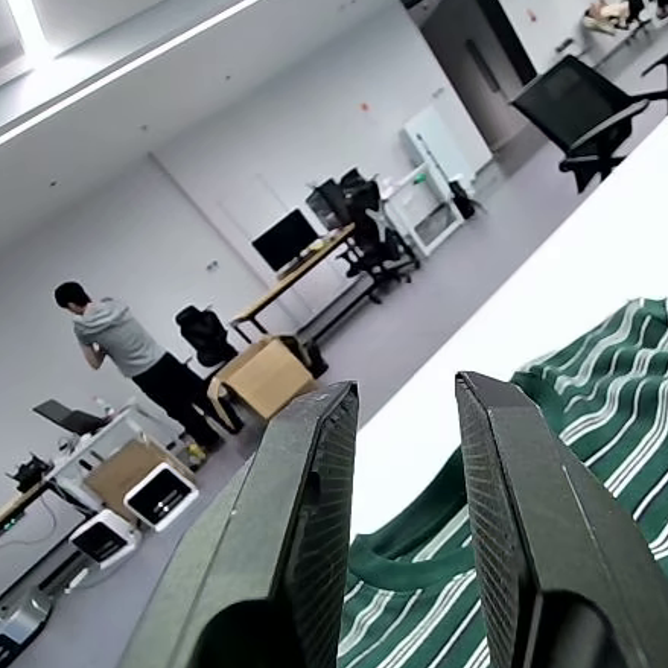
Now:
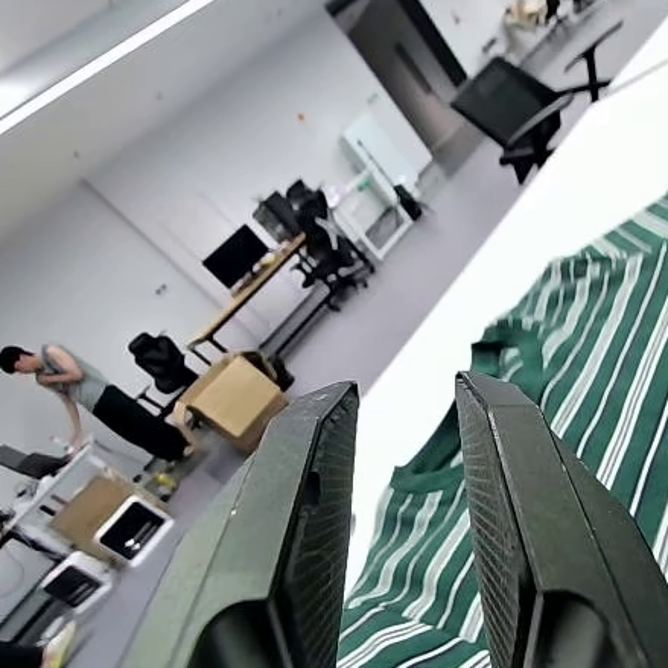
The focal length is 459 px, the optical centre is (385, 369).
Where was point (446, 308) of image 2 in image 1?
[476, 324]
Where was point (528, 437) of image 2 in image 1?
on the gripper
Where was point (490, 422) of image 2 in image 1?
on the gripper
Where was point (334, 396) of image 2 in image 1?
on the gripper
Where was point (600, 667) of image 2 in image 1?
on the gripper
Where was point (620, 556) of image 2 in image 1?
on the gripper
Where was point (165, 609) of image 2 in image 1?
on the gripper
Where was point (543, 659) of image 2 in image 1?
on the gripper
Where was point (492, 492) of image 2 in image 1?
on the gripper
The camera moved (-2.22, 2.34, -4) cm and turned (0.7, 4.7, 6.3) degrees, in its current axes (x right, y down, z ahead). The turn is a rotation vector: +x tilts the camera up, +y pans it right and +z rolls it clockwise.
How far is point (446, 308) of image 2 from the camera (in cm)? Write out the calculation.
Same point in image 1: (476, 324)
Lens distortion: small
Without the rotation = (476, 324) rotated by (-0.7, -4.7, -6.3) degrees = (432, 323)
Parallax in y = 323 - 308 = 15 px
Pixels from centre = 323 - 369 = -46 px
Depth = (focal length · move down - pixels from centre · move ahead) / parallax = (459 · 2.34 - (-46) · (-4)) / 15 = (1074.06 - 184) / 15 = 890.06 / 15 = 59.3 cm
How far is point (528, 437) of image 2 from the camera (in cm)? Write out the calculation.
Same point in image 1: it moves with the camera, so can't triangulate
Depth by eye ≈ 7.1 cm
